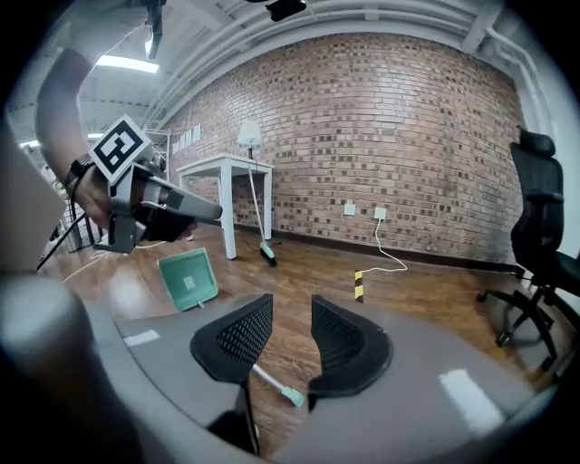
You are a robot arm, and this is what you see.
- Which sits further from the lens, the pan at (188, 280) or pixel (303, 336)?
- The farther one is the pan at (188, 280).
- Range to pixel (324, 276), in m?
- Roughly 0.836 m.
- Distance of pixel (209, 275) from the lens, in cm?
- Looks like 63.9 cm.
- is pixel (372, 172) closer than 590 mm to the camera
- No
